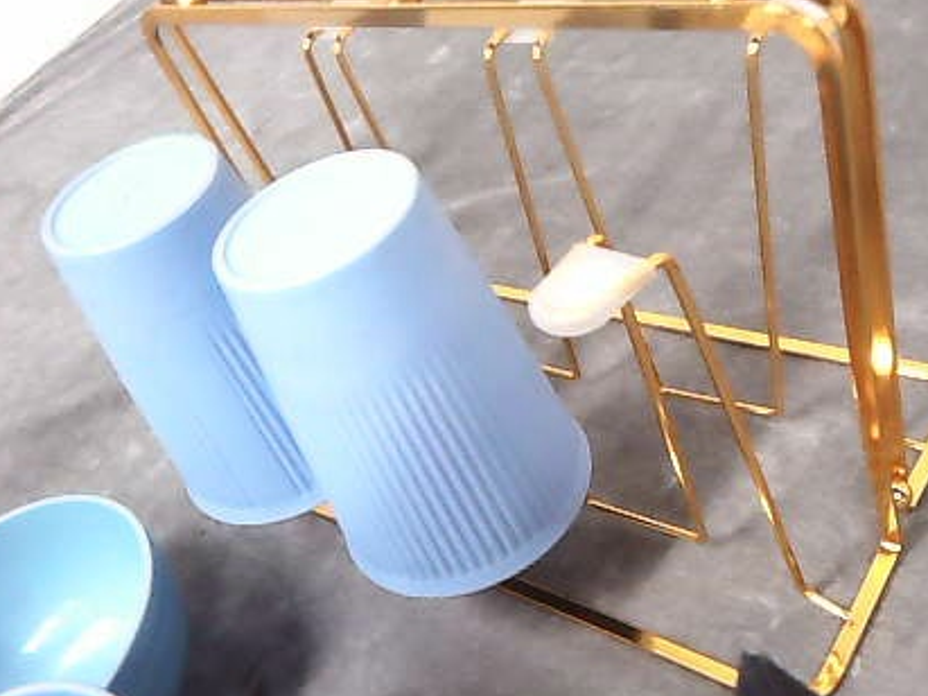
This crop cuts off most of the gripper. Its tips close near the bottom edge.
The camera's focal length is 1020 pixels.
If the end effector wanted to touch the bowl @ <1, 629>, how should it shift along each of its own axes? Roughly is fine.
Left 18cm, down 13cm, forward 22cm

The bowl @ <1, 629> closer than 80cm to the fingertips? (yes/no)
Yes

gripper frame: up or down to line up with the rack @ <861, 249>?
Up

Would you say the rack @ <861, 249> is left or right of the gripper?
Right

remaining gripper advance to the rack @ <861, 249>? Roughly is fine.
12cm

